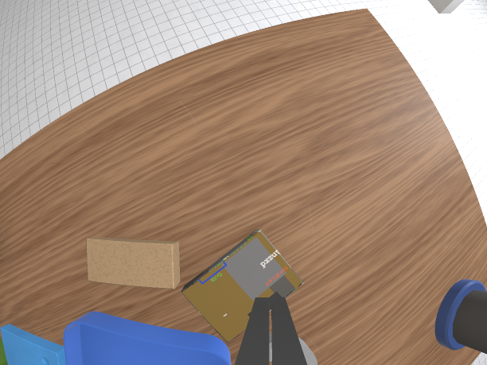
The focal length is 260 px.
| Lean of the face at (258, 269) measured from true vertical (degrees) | 90° |
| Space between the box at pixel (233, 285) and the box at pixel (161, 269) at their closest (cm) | 0.5 cm |
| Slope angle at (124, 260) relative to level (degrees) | 0° |
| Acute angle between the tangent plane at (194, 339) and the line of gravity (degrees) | 0° |
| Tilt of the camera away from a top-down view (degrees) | 11° |
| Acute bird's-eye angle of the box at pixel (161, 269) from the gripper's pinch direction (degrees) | 0° |
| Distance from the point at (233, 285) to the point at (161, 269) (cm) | 5.3 cm |
